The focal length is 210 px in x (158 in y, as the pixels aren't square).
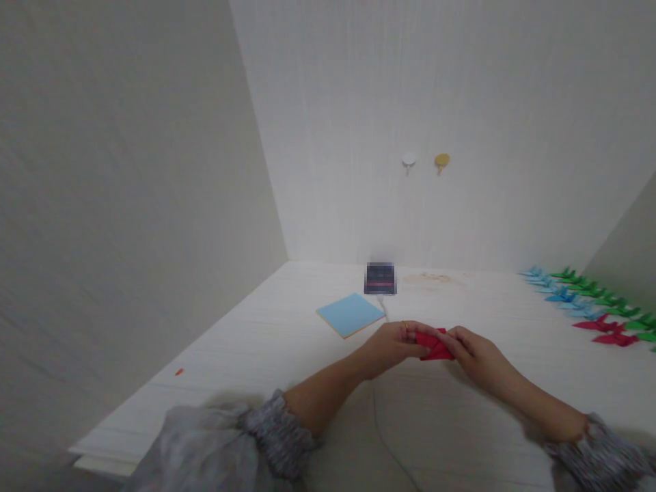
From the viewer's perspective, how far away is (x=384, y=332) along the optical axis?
27.7cm

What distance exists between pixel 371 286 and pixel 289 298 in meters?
0.193

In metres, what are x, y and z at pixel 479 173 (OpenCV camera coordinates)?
(0.337, -0.215, 0.421)

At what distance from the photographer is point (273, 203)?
2.009ft

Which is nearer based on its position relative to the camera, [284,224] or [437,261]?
[437,261]

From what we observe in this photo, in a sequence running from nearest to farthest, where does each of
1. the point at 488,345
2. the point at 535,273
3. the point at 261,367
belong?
the point at 488,345 → the point at 261,367 → the point at 535,273

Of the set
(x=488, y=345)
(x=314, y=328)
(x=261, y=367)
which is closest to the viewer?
(x=488, y=345)

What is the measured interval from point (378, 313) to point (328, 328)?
0.103 meters

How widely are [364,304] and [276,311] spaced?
18.3 centimetres

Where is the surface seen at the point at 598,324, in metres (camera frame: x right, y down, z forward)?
(0.510, 0.201, 0.318)

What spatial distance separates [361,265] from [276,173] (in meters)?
0.394

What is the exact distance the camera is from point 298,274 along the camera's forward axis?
2.014 ft

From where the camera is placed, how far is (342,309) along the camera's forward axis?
45.0 cm

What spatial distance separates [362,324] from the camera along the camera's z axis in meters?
0.401

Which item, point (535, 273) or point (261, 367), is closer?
point (261, 367)

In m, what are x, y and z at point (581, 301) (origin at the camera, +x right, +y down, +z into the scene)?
(0.547, 0.163, 0.370)

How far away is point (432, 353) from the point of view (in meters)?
0.275

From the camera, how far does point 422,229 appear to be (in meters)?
0.527

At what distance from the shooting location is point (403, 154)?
44.3 cm

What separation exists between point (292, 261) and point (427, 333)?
49.0cm

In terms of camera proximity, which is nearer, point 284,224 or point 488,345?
point 488,345

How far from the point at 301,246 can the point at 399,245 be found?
0.971 ft

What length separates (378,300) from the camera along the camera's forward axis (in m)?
0.467
